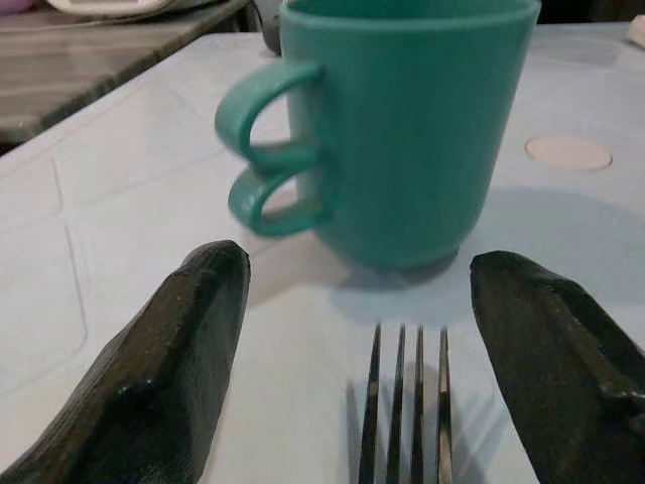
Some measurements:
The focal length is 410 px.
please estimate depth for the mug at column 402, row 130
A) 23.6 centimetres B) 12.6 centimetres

B) 12.6 centimetres

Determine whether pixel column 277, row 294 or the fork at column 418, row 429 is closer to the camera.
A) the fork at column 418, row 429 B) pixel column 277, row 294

A) the fork at column 418, row 429

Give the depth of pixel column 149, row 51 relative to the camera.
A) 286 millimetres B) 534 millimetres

B) 534 millimetres

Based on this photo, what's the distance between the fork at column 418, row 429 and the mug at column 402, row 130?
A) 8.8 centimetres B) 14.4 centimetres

A) 8.8 centimetres

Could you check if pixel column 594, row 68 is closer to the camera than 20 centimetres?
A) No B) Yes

A) No

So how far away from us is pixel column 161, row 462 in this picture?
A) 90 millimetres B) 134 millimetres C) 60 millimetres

C) 60 millimetres

